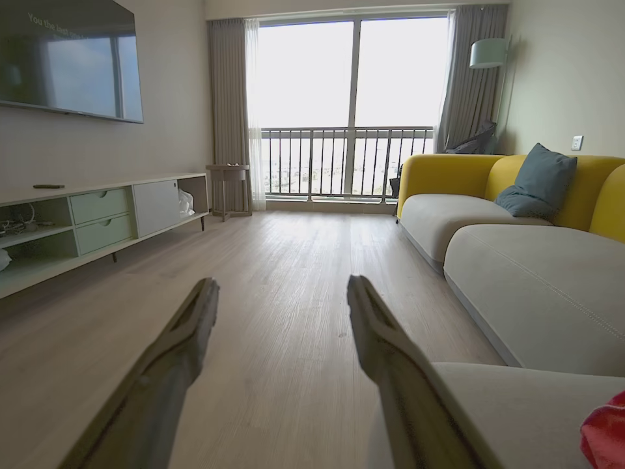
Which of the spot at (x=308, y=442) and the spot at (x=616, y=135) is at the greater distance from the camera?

spot at (x=616, y=135)

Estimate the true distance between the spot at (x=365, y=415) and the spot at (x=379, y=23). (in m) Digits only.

3.74

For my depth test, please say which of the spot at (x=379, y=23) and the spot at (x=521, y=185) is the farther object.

spot at (x=379, y=23)

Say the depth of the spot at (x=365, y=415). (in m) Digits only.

0.85

